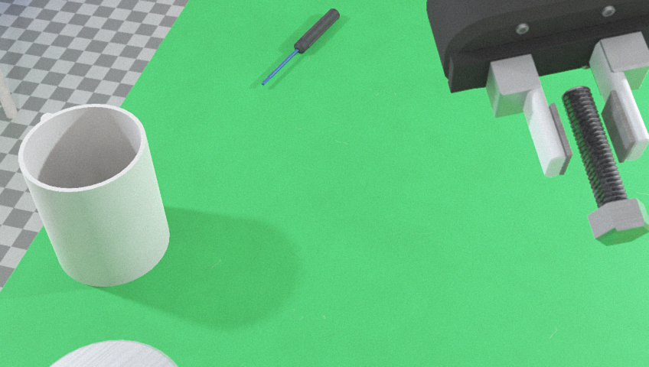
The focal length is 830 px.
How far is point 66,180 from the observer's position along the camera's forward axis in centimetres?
61.4

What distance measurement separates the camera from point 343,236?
0.628m

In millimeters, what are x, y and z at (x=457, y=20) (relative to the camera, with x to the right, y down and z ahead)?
(52, -64, 326)

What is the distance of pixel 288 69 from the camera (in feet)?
2.511

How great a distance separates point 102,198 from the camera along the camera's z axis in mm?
537

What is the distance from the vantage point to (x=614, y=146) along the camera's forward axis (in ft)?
1.073

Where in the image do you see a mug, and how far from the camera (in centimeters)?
(104, 214), 54.7 centimeters

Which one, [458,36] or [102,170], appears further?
[102,170]

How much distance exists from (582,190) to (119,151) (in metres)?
0.358

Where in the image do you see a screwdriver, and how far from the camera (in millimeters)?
[309, 38], 777 millimeters

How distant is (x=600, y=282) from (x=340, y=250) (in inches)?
7.42

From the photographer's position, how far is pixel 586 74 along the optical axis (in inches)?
29.59

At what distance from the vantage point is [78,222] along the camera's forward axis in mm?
548

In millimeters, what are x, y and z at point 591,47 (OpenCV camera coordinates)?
(107, -55, 333)

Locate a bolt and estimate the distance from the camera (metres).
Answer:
(603, 173), 0.310 metres

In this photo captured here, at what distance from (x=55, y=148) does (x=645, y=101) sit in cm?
49.3

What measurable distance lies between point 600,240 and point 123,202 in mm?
339

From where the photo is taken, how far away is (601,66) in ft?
1.081

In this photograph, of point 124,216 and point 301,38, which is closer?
point 124,216

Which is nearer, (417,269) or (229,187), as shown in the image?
(417,269)
